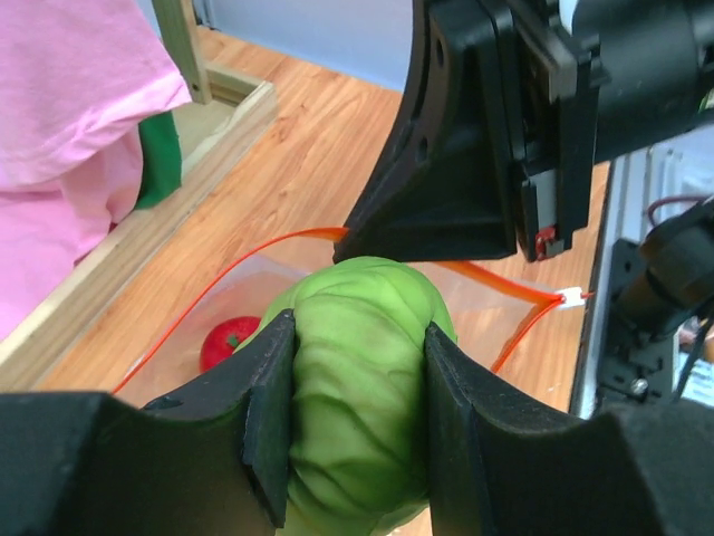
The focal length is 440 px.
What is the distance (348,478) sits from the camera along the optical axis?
0.106 meters

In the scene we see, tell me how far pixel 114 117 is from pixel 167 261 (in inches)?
8.62

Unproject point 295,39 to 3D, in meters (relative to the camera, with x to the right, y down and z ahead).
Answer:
(-0.117, -0.394, 0.733)

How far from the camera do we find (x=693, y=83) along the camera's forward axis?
128 millimetres

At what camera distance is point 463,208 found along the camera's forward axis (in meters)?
0.174

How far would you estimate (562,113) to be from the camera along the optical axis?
11.9cm

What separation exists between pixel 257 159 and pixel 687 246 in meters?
0.468

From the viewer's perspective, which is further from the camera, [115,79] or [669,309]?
[669,309]

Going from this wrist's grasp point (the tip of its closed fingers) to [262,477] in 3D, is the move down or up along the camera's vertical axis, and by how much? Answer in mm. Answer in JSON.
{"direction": "down", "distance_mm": 23}

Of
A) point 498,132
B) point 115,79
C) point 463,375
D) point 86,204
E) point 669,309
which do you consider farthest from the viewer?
point 669,309

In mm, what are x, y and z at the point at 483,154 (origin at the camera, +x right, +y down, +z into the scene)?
(41, -40, 149)

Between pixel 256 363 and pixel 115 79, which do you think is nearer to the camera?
pixel 256 363

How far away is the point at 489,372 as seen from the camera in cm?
9.6

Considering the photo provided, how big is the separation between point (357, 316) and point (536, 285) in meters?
0.411

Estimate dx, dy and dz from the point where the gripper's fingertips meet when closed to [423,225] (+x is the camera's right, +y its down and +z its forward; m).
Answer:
(0.025, -0.038, 0.031)

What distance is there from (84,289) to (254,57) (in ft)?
1.514

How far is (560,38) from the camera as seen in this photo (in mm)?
109

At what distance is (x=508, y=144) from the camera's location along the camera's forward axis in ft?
0.457

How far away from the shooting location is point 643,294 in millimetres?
425

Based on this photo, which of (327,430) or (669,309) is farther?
(669,309)

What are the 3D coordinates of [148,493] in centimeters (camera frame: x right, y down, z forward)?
(-2.5, 2.5, 4.9)

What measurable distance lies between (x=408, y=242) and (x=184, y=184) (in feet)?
1.178

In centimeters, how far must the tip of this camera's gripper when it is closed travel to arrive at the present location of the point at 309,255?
34.1

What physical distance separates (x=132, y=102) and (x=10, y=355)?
23.3 cm

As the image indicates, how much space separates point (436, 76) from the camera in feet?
0.433

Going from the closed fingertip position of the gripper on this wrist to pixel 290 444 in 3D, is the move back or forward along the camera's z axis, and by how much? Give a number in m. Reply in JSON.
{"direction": "back", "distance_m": 0.035}

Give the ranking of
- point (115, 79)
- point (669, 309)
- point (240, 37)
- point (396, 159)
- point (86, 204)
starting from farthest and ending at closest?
point (240, 37), point (669, 309), point (86, 204), point (115, 79), point (396, 159)
